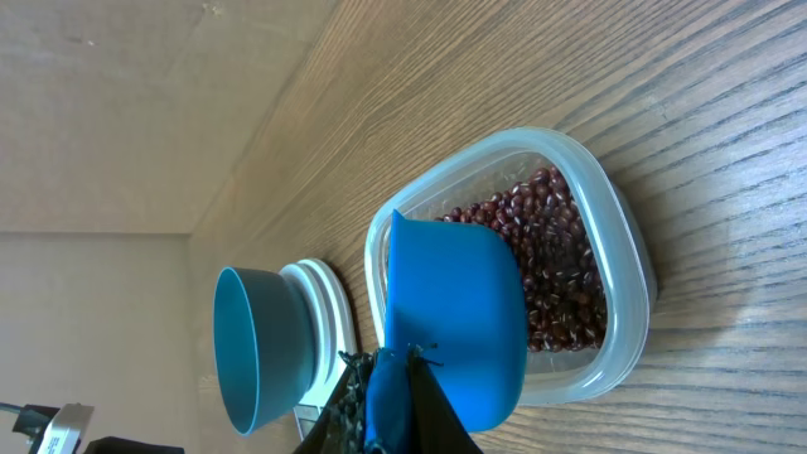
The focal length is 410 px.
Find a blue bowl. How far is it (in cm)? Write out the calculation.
Position in the image: (261, 319)
Edge pixels: (256, 270), (271, 419)
Size in the image = sqrt((271 - 256)^2 + (419 - 270)^2) = 150 px
Real size ≈ 13.9 cm
Distance = focal length * real size / size in the image = 410 * 13.9 / 150 = 38.0 cm
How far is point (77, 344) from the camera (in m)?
0.96
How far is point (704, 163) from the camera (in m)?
0.18
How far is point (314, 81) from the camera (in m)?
0.49
